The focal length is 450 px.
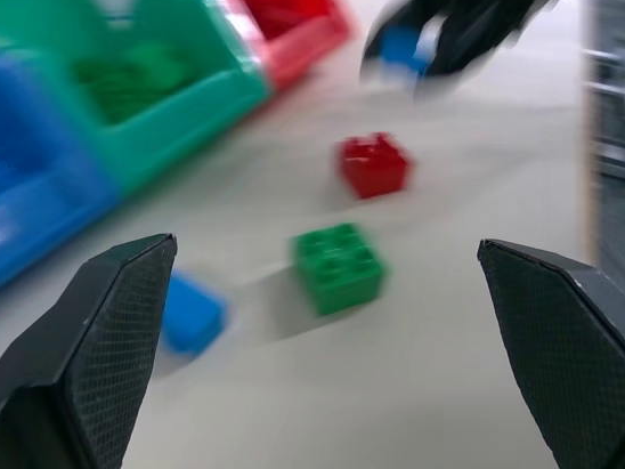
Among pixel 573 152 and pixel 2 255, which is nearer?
pixel 2 255

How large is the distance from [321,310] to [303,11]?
275mm

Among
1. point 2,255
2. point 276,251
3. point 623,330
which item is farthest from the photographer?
point 276,251

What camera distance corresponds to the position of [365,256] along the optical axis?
0.639 ft

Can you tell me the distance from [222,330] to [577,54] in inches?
15.61

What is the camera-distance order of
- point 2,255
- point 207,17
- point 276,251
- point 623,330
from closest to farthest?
point 623,330
point 2,255
point 276,251
point 207,17

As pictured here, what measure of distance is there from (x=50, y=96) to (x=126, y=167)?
0.041m

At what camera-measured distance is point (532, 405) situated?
82 millimetres

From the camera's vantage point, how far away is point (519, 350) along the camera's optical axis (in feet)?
0.286

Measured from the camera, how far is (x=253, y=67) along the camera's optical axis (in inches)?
10.64

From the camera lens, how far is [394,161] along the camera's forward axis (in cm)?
24.6

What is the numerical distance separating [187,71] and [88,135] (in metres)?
0.112

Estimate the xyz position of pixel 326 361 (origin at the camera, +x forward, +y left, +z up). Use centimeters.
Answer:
(17.0, -0.5, -4.7)

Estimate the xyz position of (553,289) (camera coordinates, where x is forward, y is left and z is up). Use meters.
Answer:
(0.077, -0.041, -0.009)

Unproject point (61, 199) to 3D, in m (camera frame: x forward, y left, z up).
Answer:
(0.179, 0.103, 0.015)

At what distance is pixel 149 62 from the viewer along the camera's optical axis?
0.277 m

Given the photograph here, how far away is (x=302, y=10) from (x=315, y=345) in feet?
0.958

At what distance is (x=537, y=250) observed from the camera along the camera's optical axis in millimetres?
92

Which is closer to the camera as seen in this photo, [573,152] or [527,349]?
[527,349]

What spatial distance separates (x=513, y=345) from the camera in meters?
0.089

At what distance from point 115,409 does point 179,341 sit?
10.3 cm

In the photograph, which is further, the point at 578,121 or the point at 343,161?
the point at 578,121

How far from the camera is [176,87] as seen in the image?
276 mm
